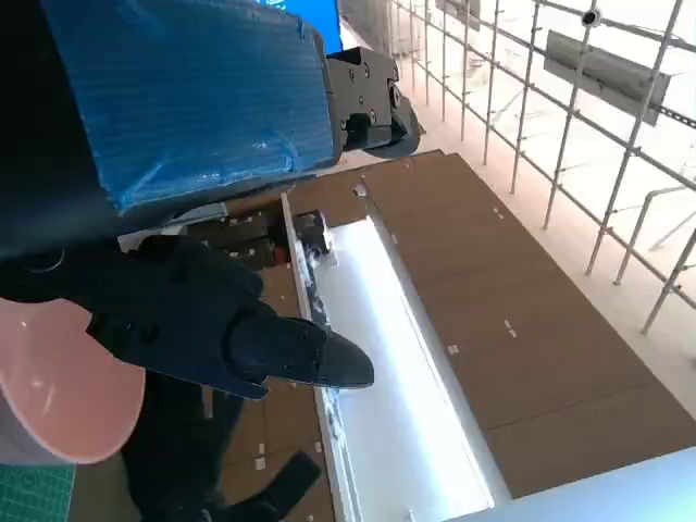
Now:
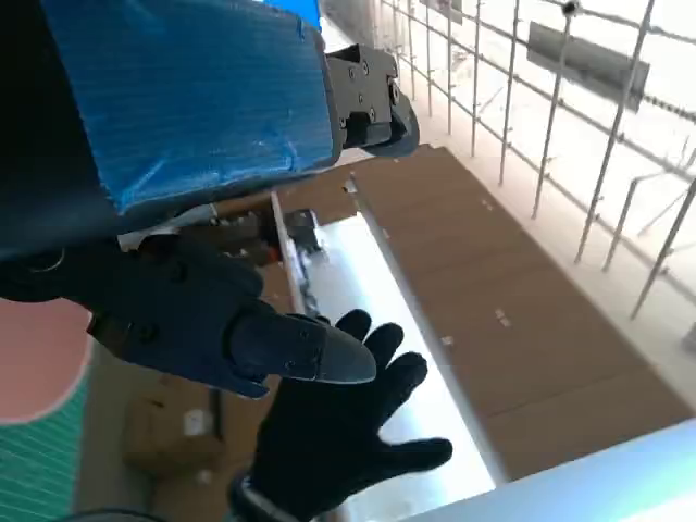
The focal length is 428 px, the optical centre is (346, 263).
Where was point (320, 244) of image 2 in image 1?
[328, 246]
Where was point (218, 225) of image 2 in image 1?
[227, 224]
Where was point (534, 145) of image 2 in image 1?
[548, 155]
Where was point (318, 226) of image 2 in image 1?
[326, 229]
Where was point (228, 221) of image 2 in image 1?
[238, 220]
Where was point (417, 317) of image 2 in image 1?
[421, 323]
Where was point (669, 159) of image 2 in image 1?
[686, 174]
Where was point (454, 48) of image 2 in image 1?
[470, 55]
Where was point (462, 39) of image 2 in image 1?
[479, 46]
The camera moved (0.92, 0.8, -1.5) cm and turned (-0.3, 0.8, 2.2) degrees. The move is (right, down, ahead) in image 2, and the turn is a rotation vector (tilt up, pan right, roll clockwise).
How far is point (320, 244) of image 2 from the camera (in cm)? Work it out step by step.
Same point in image 1: (328, 246)
Lens distortion: small
Without the rotation = (328, 246) rotated by (0.3, -0.8, -2.2) degrees = (321, 245)
Parallax in x = 321 - 320 = 1 px, too small to triangulate
Estimated depth ≈ 322.8 cm
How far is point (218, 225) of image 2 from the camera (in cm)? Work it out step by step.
Same point in image 1: (227, 224)
Lens distortion: small
Without the rotation = (227, 224) rotated by (0.3, -0.8, -2.2) degrees = (219, 226)
Parallax in x = 219 - 218 = 1 px, too small to triangulate
Estimated depth ≈ 316.6 cm
